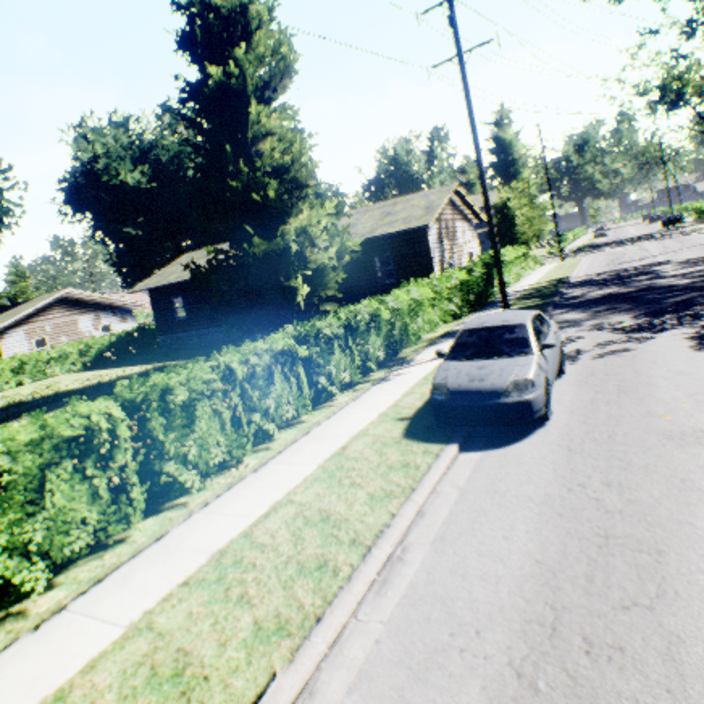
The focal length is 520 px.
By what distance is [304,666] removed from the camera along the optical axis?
4.56 m

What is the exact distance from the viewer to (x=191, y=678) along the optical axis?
181 inches

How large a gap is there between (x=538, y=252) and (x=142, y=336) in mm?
56187

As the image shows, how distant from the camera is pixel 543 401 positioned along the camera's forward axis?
354 inches

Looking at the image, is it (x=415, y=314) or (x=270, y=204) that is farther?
(x=270, y=204)

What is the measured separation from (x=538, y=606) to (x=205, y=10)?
87.4ft

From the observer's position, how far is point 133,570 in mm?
6518

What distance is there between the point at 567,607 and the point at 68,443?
6.02 metres

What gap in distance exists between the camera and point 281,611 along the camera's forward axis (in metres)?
5.29

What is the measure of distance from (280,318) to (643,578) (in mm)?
20840

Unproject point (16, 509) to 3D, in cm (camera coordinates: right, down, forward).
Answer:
(-418, 193, 631)

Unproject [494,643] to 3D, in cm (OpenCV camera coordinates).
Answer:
(114, 235, 465)

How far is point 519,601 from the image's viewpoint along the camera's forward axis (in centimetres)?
510

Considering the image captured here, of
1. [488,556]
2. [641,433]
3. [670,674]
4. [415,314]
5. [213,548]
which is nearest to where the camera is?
[670,674]

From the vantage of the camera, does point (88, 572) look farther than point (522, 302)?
No

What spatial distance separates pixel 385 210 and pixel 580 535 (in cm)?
2517

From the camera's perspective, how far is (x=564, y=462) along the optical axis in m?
7.72

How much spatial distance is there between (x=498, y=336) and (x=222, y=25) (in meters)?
20.8

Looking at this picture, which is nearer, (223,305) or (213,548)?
(213,548)

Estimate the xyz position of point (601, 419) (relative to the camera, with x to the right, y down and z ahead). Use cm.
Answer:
(404, 103, 906)

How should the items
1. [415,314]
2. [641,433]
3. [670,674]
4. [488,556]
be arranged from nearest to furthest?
[670,674] < [488,556] < [641,433] < [415,314]

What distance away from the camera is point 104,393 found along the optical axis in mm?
21751

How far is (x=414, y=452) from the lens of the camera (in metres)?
8.71
